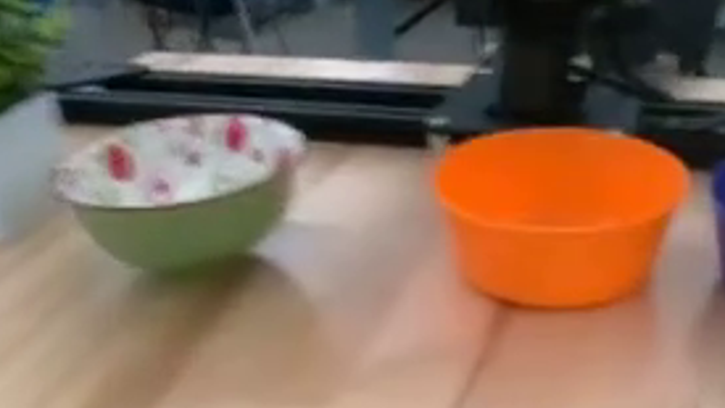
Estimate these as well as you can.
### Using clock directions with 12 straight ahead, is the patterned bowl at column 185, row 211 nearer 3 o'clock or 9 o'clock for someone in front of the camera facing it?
3 o'clock

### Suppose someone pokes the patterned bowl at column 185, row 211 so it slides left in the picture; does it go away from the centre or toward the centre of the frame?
Away from the centre

